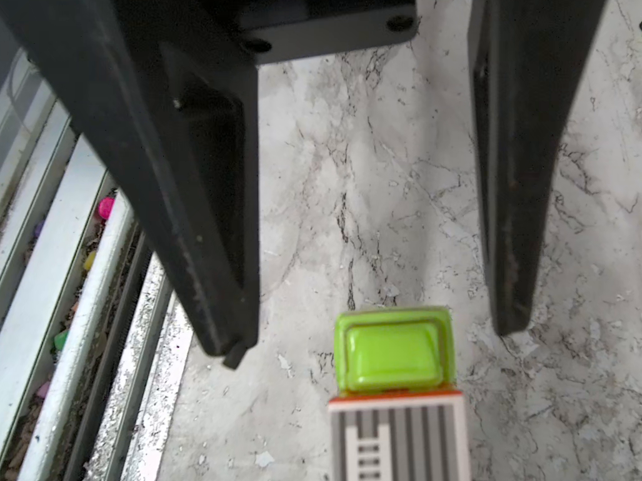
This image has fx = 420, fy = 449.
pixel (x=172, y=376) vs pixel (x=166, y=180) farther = pixel (x=172, y=376)
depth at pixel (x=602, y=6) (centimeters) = 5
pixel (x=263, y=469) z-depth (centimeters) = 20
